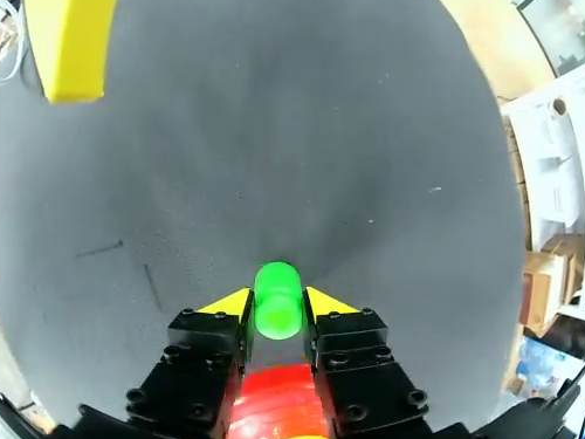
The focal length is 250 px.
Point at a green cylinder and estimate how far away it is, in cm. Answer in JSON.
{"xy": [279, 292], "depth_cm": 10.0}
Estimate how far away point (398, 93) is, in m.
0.149
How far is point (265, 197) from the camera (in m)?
0.146
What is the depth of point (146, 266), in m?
0.143
